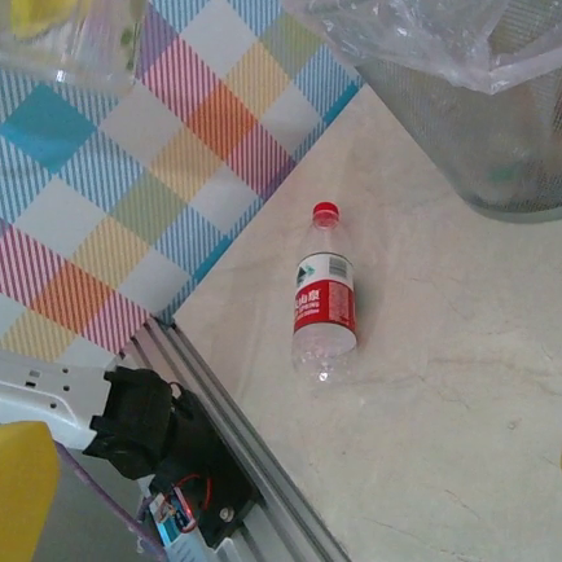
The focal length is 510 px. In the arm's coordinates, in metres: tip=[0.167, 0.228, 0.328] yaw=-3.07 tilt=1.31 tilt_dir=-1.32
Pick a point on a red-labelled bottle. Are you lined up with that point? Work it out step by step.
Red-labelled bottle: at (324, 302)
Going straight down, the gripper lands: below the picture
Offset right in the picture ≈ -0.152 m
Offset up in the picture ≈ 0.284 m
Picture right, in the arm's axes = (cos(yaw), sin(yaw)) = (cos(-3.07), sin(-3.07)) = (-0.997, -0.072)
Picture up, in the arm's axes = (-sin(yaw), cos(yaw)) = (0.072, -0.997)
Move = offset right × picture right + offset up × picture up = -0.152 × (-0.997, -0.072) + 0.284 × (0.072, -0.997) = (0.172, -0.272) m
New position = tip + move = (0.167, 0.228) + (0.172, -0.272) = (0.339, -0.044) m
Length of the move = √(0.172² + (-0.272)²) = 0.322 m
Lined up (within 0.02 m)? 0.322 ≥ 0.02, so no
